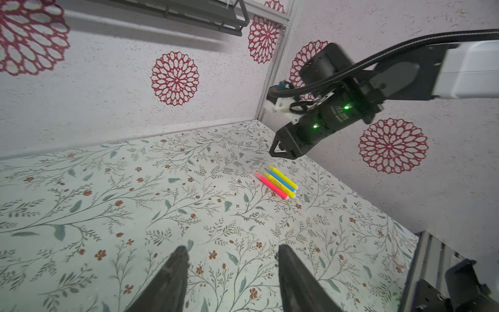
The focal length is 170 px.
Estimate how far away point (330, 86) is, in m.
0.278
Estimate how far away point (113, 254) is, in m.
0.312
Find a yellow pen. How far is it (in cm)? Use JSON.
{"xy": [266, 174], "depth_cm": 57.1}
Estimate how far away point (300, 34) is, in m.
0.720
